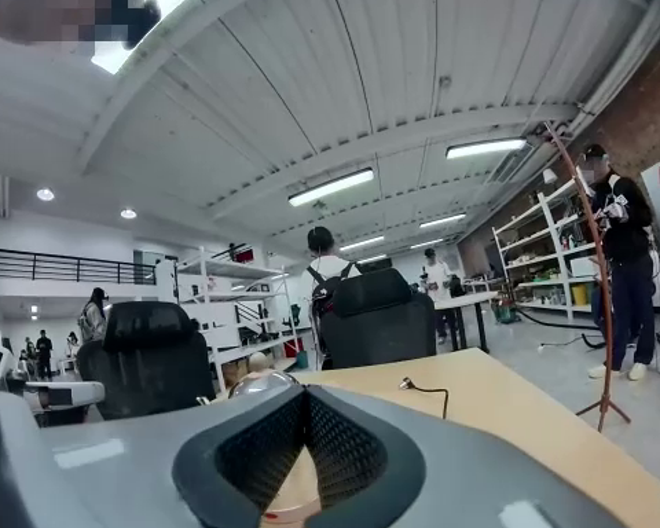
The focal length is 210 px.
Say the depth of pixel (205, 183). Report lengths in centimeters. about 171.6 cm
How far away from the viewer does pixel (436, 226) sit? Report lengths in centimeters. about 367.3 cm
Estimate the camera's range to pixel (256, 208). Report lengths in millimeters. about 2425 mm
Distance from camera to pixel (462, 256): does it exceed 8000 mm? no
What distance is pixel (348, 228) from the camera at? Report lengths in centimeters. about 365.5 cm
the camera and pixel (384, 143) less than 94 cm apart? no
